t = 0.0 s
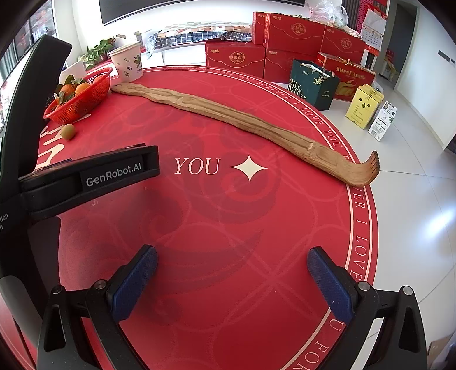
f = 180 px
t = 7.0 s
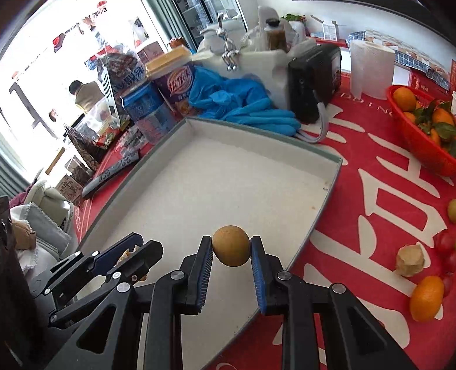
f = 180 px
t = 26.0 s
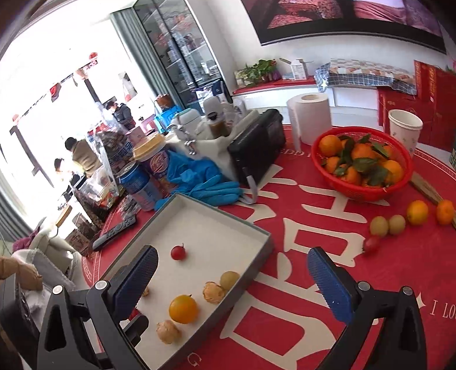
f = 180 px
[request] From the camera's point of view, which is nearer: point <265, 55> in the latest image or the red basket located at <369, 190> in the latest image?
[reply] The red basket located at <369, 190> in the latest image
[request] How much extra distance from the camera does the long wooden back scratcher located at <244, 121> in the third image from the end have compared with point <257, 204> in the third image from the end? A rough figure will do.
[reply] 2 inches
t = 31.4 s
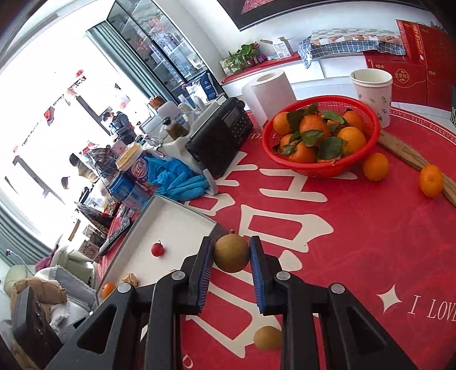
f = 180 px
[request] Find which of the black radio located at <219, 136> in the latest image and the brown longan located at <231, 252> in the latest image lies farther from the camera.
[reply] The black radio
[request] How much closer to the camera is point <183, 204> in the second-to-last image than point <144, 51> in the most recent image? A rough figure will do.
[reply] 58 inches
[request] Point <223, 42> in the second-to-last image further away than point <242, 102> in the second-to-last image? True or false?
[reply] True
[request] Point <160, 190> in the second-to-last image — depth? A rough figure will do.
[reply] 15 inches
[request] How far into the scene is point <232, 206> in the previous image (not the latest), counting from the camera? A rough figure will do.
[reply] 12 inches
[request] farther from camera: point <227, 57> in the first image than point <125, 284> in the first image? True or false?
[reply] True
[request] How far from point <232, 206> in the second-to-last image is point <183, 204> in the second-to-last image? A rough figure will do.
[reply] 4 inches
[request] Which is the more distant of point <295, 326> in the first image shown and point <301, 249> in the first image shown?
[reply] Point <301, 249> in the first image shown
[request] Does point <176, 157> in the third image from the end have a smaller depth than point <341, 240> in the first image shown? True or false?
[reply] False
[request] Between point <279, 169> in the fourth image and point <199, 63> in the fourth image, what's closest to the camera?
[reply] Point <279, 169> in the fourth image
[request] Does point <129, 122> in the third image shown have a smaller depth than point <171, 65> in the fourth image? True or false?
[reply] False
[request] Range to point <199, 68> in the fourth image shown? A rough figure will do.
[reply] 68 inches
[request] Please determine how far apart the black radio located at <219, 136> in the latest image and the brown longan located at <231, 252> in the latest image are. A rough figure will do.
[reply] 9 inches
